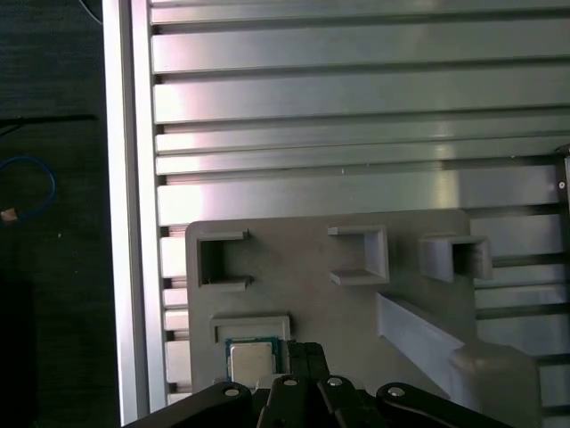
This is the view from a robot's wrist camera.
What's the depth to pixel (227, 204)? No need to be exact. 27 cm
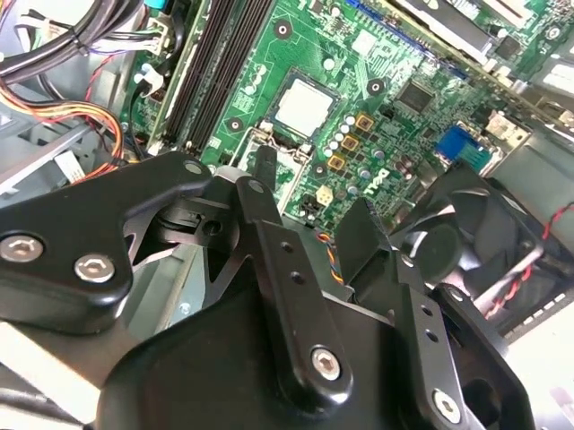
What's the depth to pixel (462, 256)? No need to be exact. 19 cm
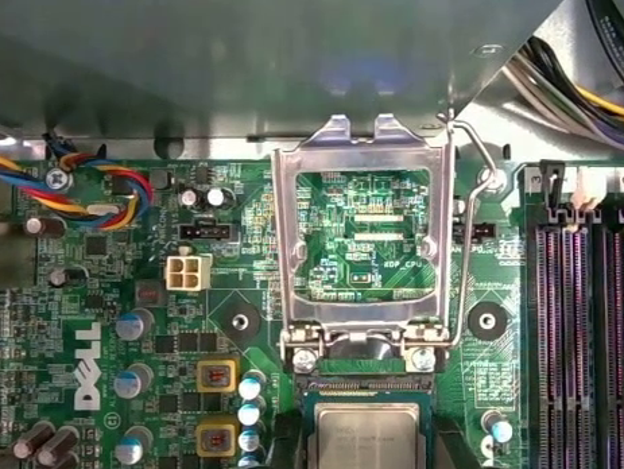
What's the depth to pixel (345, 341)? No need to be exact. 16 cm
